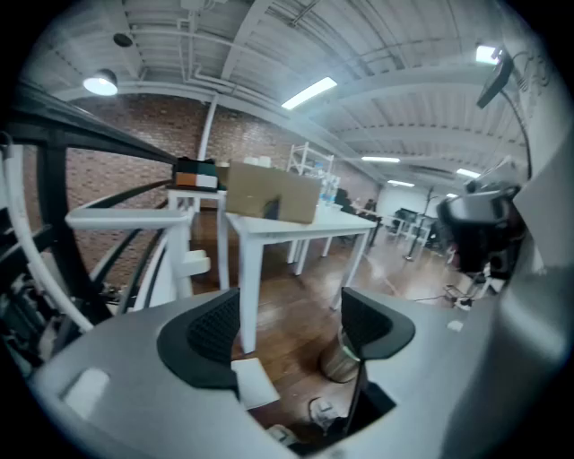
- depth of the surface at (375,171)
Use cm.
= 523
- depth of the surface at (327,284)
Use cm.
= 129
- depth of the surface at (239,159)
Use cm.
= 270
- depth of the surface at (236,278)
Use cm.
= 116
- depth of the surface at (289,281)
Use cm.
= 122
